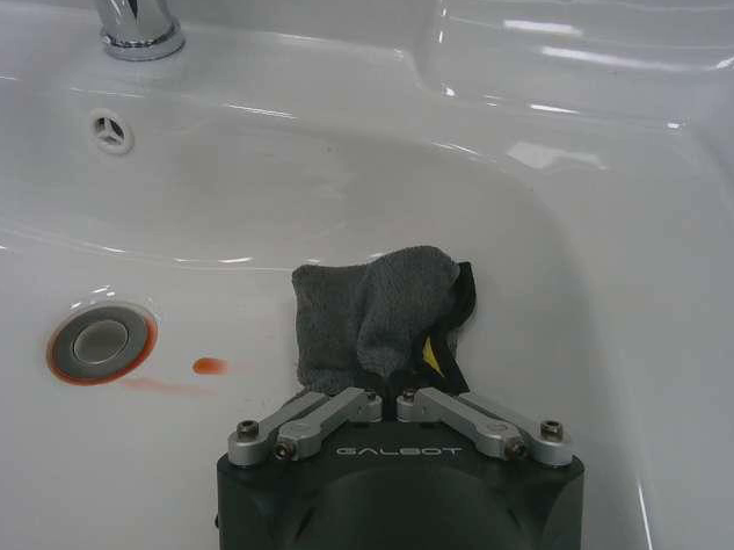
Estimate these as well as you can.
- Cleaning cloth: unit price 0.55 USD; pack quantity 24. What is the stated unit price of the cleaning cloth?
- The stated unit price of the cleaning cloth is 0.55 USD.
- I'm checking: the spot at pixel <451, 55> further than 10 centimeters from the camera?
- Yep
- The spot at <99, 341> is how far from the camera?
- About 29 centimeters
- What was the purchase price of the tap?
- The photo cannot show that.
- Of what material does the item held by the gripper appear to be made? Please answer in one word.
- Fabric
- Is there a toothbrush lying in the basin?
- No, there is no toothbrush in the basin.
